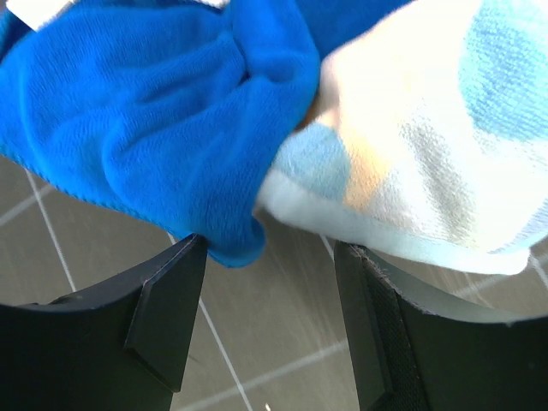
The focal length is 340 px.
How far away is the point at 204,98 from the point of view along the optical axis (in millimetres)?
136

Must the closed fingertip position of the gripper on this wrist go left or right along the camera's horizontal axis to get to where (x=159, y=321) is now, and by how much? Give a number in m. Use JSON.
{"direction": "left", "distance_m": 0.029}

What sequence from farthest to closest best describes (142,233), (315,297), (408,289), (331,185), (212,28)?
1. (142,233)
2. (315,297)
3. (212,28)
4. (331,185)
5. (408,289)

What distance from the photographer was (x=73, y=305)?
0.07 m

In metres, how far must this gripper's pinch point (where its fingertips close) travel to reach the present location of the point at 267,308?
0.10

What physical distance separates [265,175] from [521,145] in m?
0.08

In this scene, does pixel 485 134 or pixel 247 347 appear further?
pixel 247 347

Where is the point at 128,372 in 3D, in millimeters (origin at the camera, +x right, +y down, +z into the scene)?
(-33, 37, 74)

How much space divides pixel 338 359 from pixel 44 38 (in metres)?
0.23

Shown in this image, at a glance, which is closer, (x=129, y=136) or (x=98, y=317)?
(x=98, y=317)

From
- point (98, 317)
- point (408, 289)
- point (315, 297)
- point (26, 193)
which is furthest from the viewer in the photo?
point (26, 193)

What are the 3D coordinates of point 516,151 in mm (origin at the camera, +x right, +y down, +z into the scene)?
(73, -16, 101)

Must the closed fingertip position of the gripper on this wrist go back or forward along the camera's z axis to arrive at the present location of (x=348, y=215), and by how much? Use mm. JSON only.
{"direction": "back", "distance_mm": 36}

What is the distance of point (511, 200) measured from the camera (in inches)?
4.10

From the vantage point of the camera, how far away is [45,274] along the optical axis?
29.0 cm

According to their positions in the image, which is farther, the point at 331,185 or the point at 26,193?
the point at 26,193

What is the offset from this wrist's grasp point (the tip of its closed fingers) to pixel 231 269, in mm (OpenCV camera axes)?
(-29, 29, 96)

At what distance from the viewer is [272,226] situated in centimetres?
23.9

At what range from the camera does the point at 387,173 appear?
107mm

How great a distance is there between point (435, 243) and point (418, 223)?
0.01 m

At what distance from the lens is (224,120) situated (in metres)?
0.12

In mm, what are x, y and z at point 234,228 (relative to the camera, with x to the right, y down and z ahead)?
(-15, 8, 120)

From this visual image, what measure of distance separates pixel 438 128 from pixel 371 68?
1.22 inches

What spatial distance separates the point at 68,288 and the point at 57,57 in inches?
8.77

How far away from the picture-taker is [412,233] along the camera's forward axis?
112 millimetres

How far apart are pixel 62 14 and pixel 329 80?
0.11 meters

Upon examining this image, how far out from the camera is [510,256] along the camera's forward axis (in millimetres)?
119
